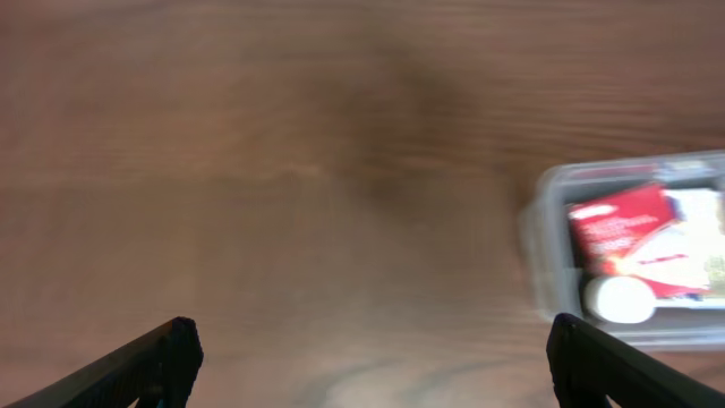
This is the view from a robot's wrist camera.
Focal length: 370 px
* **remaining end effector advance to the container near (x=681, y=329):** 7.0 inches
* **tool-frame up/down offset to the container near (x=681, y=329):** Down by 6.9 inches
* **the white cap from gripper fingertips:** 12.4 inches
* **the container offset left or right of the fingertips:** Right by 11.3 inches
